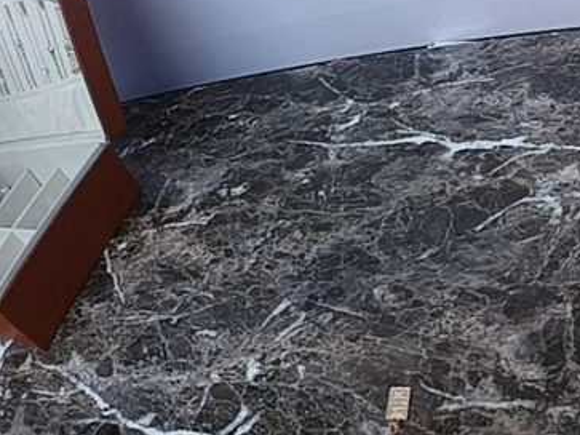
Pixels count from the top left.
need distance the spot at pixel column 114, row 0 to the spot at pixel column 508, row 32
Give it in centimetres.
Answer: 42.5
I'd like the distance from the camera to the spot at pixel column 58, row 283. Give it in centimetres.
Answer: 40.7
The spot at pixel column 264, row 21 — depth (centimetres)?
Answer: 54.1
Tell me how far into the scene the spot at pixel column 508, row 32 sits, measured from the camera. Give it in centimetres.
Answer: 48.0
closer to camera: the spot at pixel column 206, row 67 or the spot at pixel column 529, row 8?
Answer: spot at pixel column 529, row 8
